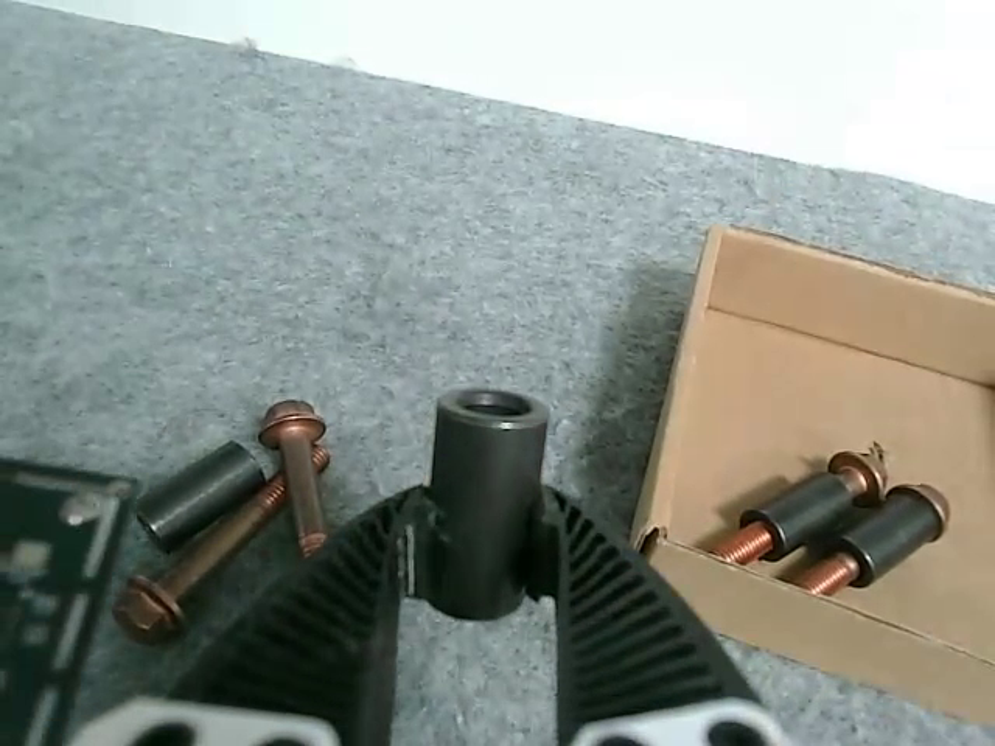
Question: What is the real-world size of the sleeve near (485, 498) at its longest? (in m) Digits only.
Answer: 0.042

